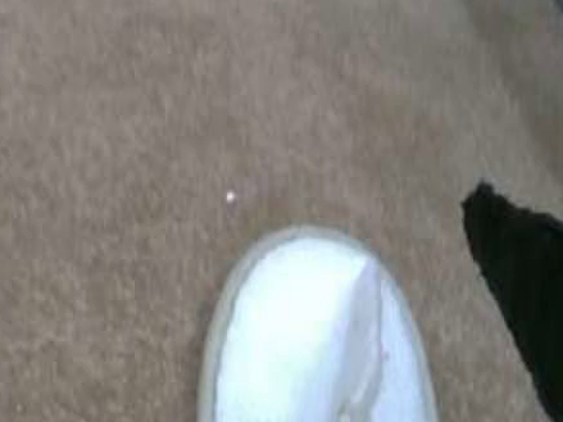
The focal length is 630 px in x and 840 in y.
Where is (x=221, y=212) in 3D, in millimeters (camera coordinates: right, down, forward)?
(-37, 0, 366)

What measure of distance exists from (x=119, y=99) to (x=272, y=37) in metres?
0.160

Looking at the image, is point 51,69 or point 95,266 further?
point 51,69

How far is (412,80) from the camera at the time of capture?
54.7 cm

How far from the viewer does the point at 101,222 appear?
1.080 feet

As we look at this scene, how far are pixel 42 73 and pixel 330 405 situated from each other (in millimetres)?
255

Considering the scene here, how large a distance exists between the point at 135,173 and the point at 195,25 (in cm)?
16.2

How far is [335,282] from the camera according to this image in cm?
30.6

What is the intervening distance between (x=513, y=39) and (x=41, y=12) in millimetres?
466

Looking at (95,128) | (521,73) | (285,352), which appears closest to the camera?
(285,352)

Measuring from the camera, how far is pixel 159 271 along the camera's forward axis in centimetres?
32.1

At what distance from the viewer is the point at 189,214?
1.166 ft

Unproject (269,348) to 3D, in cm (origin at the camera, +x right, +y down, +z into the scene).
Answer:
(-0.6, 4.6, 28.1)

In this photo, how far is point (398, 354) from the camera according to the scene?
30.7cm

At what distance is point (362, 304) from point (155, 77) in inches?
8.22

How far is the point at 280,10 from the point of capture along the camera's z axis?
0.553 m

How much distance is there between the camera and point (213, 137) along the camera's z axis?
0.408m

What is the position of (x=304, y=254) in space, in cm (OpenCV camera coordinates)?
(1.0, 1.6, 32.1)

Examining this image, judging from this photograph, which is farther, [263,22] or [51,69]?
[263,22]

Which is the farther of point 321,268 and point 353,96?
point 353,96

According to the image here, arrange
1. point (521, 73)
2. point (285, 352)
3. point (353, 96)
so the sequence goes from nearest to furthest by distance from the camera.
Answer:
1. point (285, 352)
2. point (353, 96)
3. point (521, 73)

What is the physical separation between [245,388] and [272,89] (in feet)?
0.775

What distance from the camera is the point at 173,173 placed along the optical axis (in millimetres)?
374
